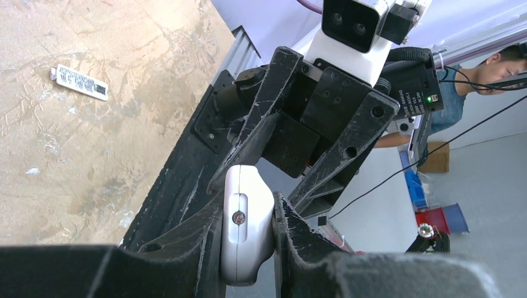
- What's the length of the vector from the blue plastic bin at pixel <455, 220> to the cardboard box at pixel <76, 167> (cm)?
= 278.3
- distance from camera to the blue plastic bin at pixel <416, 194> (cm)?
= 265.8
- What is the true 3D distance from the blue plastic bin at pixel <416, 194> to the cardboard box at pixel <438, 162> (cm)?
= 43.2
